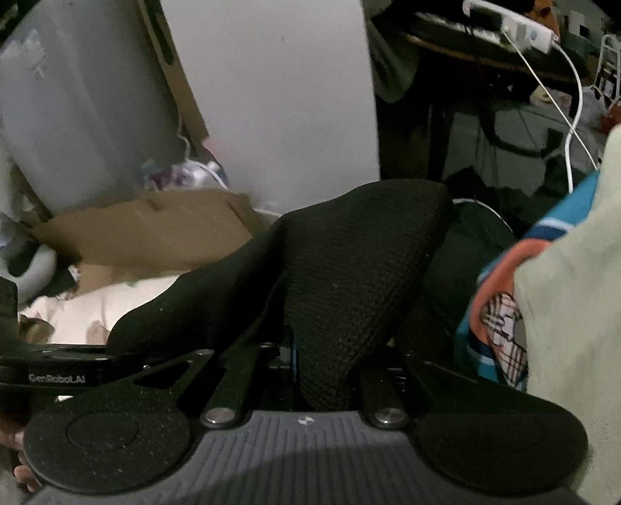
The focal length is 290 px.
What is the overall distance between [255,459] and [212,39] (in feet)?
1.324

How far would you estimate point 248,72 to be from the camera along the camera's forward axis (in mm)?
306

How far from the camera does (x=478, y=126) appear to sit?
0.445 meters

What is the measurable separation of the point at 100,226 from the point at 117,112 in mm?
287

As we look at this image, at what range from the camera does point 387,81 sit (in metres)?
0.428

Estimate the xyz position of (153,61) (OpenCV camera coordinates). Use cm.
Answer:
(-39.0, -50.9, 52.4)

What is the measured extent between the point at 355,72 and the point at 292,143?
0.455ft

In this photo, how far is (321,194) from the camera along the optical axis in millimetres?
450

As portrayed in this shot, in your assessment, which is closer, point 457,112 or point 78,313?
point 457,112

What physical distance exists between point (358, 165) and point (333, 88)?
0.403 feet

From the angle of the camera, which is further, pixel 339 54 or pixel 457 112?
pixel 457 112

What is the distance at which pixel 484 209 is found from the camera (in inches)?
17.08

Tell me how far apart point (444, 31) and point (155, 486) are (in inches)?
19.73

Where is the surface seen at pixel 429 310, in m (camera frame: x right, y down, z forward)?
(0.183, 0.073, 0.403)

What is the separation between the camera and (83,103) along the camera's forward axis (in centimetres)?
40.8

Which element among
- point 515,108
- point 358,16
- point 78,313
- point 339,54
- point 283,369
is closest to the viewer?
point 283,369

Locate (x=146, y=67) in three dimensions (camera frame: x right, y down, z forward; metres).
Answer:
(-0.398, -0.485, 0.515)

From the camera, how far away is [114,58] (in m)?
0.423

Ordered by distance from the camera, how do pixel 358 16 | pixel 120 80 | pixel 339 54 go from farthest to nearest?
pixel 120 80, pixel 339 54, pixel 358 16

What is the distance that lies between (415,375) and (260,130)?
385mm

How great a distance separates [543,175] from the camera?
1.223 feet

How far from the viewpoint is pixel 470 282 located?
370 millimetres

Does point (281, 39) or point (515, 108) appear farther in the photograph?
point (515, 108)
